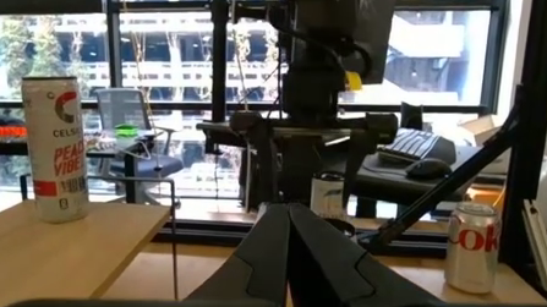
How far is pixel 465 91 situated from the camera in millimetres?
3570

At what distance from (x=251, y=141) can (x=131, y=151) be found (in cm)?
177.7

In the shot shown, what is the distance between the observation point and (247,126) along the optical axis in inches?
17.60

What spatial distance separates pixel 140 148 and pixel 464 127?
8.809 feet

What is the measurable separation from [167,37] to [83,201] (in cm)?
312.1

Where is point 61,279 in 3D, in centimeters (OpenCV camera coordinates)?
(-16.9, 10.1, 30.3)

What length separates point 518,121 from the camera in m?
0.63

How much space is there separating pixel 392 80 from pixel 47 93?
3452 millimetres

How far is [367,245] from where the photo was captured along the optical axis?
69.9 centimetres

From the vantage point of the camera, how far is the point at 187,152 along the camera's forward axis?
328.8 centimetres

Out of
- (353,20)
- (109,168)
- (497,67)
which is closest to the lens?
(353,20)

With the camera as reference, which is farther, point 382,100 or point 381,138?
point 382,100

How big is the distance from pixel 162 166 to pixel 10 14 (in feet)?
6.83

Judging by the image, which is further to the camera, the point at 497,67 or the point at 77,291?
the point at 497,67

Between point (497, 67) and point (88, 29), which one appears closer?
point (88, 29)

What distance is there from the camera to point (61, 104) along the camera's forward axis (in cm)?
38.7

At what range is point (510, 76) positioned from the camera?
3.40 m

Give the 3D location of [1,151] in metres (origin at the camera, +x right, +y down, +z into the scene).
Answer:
(-1.427, -0.012, 1.970)

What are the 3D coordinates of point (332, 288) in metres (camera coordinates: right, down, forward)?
(0.009, 0.021, 0.064)

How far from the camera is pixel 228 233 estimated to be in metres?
0.73

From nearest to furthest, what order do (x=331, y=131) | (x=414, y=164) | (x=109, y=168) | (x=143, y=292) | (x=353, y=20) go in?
(x=353, y=20)
(x=331, y=131)
(x=143, y=292)
(x=414, y=164)
(x=109, y=168)

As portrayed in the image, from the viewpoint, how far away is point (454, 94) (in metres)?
3.57

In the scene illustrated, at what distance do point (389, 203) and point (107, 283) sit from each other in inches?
32.01
